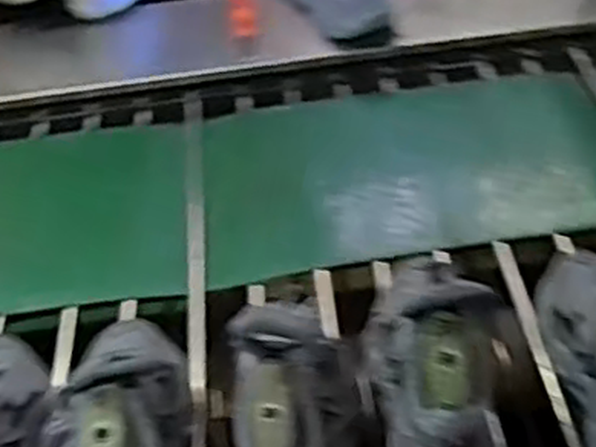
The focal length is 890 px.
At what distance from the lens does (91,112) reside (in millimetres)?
1409

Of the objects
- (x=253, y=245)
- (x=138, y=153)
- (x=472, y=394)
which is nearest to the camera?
(x=472, y=394)

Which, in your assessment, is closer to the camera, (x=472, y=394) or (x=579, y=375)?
(x=472, y=394)

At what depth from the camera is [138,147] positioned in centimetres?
134.5

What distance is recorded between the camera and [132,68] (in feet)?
5.50

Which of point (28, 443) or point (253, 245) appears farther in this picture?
point (253, 245)

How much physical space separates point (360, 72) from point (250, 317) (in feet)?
2.39

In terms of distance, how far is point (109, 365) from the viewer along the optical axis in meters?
0.73

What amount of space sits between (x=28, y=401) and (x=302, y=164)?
52.7cm

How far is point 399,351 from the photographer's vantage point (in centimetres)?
80.6

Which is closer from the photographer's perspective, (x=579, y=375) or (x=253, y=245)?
(x=579, y=375)

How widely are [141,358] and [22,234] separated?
632 mm

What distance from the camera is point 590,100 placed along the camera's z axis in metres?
1.25

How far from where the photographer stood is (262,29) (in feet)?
4.78

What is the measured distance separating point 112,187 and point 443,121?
0.49 meters

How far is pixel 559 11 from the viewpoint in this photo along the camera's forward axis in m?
1.55

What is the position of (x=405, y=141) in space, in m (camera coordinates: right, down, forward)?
(0.155, -0.115, 1.275)

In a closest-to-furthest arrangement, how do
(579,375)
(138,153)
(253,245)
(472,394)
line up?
(472,394) → (579,375) → (253,245) → (138,153)

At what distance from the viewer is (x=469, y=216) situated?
42.70 inches

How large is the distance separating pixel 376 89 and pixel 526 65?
233 mm

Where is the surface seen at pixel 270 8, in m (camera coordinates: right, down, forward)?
(-0.039, -0.343, 1.493)

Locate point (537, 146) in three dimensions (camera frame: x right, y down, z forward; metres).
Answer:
(0.327, -0.105, 1.201)

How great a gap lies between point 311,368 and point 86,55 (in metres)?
1.01
